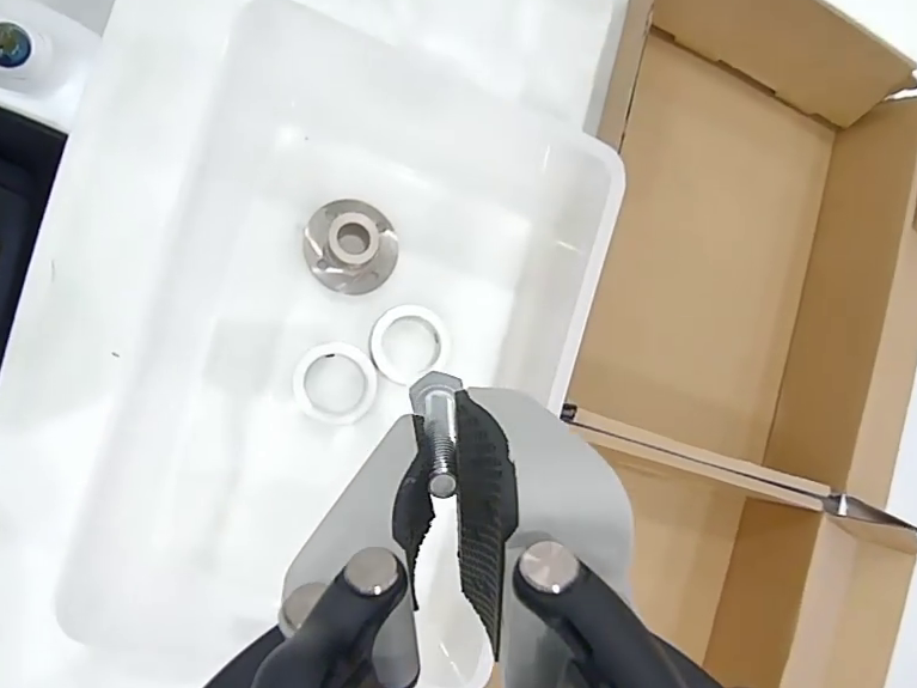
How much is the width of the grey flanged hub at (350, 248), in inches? The grey flanged hub at (350, 248): about 2.2 in.
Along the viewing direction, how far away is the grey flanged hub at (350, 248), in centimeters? It's about 34.2 cm away.
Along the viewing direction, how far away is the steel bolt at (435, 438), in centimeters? The steel bolt at (435, 438) sits about 12.5 cm away.
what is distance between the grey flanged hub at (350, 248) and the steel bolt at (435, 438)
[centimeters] They're about 25.4 cm apart.
